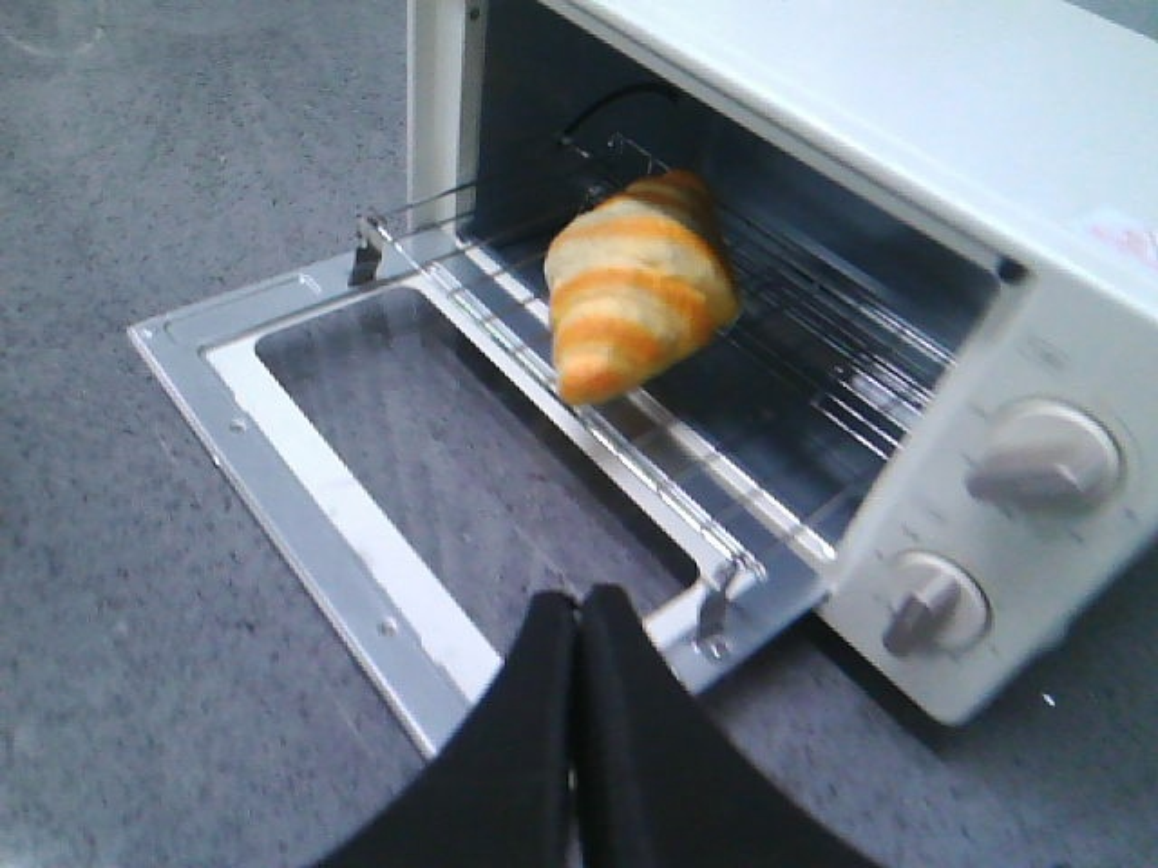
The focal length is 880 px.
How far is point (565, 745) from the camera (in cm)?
8.0
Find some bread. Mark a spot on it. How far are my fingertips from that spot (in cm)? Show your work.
Where the fingertips would meet: pixel (591, 655), depth ≈ 11.7 cm
Bread: pixel (637, 270), depth ≈ 35.2 cm
Forward = object depth - fingertip depth = 35.2 - 11.7 = 23.5 cm
Right of the fingertips ≈ 2.0 cm
Down from the fingertips ≈ -8.9 cm
Straight-line distance = sqrt(forward^2 + right^2 + down^2) = sqrt(23.5^2 + 2.0^2 + (-8.9)^2) = 25.2 cm
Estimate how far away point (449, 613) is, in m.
0.325
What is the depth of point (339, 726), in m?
0.323
